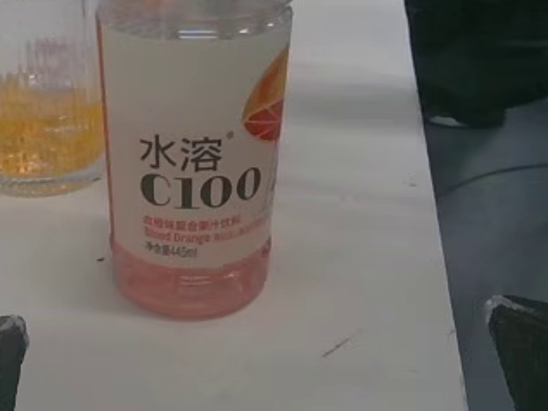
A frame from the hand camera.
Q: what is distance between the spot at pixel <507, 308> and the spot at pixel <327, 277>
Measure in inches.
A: Just about 7.2 inches.
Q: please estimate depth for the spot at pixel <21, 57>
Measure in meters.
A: Close to 0.277 meters.
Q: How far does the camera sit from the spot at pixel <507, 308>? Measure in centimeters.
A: The spot at pixel <507, 308> sits about 9.6 centimeters away.
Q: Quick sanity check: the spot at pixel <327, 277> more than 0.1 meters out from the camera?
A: Yes
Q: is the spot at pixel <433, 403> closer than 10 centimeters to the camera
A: No
